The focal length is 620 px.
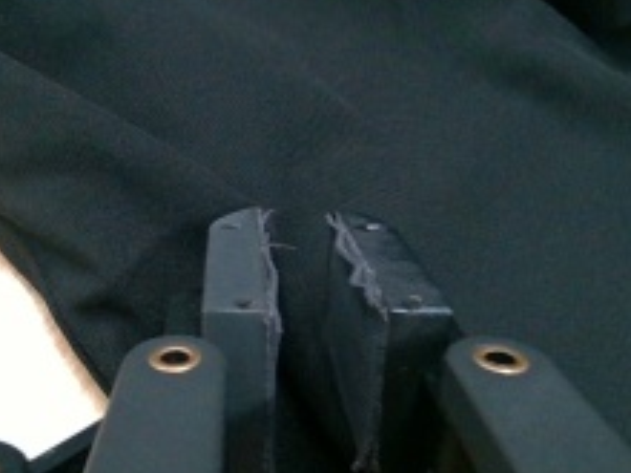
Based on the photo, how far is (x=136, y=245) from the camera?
103mm

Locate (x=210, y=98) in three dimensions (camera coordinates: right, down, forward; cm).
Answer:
(-2.3, -3.0, 13.5)

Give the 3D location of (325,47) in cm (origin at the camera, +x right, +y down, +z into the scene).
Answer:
(0.2, -4.9, 16.5)

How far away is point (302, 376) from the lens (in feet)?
0.338

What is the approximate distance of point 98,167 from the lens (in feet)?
0.354

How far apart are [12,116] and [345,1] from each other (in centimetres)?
9.9

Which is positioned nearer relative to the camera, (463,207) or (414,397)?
(414,397)

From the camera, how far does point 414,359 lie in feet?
0.258

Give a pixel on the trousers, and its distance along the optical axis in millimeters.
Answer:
(345, 84), 162 millimeters

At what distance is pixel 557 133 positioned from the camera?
176 millimetres

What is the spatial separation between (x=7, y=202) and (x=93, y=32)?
1.94 inches

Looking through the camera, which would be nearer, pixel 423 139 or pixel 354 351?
pixel 354 351

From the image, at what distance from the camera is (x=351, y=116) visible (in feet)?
0.513

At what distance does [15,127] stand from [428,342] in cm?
7.8

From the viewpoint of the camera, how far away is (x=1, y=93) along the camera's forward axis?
0.347 feet

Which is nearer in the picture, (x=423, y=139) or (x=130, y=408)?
(x=130, y=408)

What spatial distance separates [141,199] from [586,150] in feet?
0.410

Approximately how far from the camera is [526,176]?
162 mm
